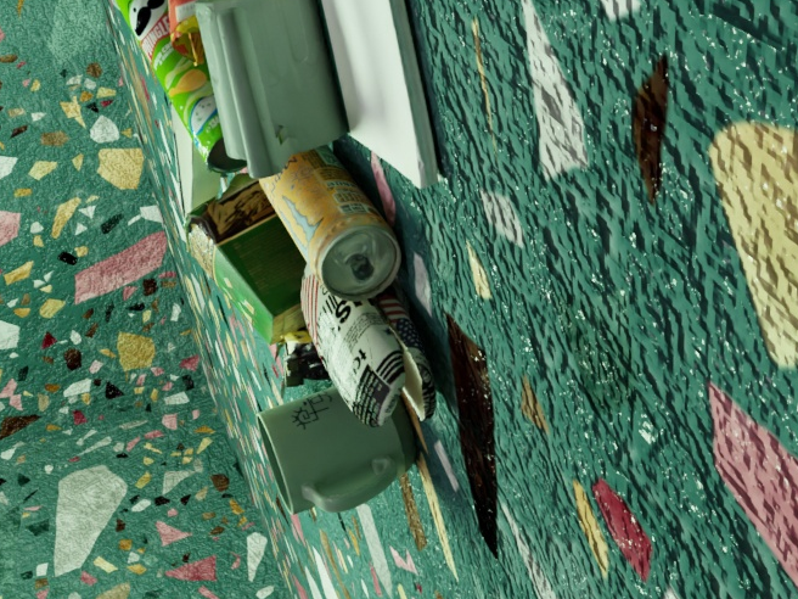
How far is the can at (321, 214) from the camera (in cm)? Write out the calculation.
Edges: (289, 159), (381, 292)
True size ≈ 11.0 cm
Size in pixels = √((381 − 289)² + (292 − 159)²) = 162 px
Focal length ≈ 1120 px
Distance from the camera = focal length × true size ÷ size in pixels = 1120 × 11.0 ÷ 162 = 76.0 cm
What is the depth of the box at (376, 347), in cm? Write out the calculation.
Edges: (306, 269), (383, 423)
True size ≈ 11.7 cm
Size in pixels = √((383 − 306)² + (423 − 269)²) = 172 px
Distance from the camera = focal length × true size ÷ size in pixels = 1120 × 11.7 ÷ 172 = 76.2 cm
